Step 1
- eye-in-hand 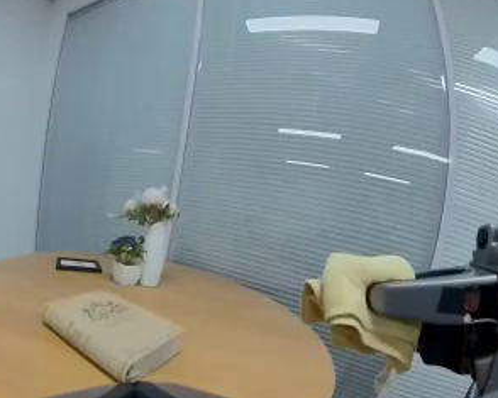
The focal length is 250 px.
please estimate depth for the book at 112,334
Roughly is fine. About 0.3 m
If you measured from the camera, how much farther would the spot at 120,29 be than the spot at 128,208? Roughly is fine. About 0.7 m
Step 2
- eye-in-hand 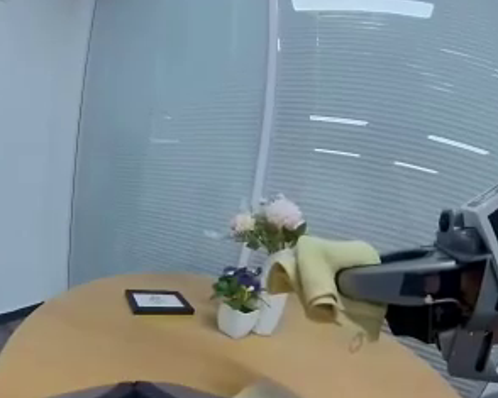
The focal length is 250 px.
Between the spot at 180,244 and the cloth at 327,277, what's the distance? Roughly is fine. About 0.9 m
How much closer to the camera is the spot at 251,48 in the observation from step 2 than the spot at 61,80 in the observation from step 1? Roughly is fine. 0.4 m
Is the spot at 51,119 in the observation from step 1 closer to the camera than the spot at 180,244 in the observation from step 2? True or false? False
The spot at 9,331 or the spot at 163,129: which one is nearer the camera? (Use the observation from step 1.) The spot at 9,331
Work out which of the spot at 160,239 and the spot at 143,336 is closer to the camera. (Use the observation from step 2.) The spot at 143,336
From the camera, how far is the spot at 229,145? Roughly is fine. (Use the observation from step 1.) About 1.2 m
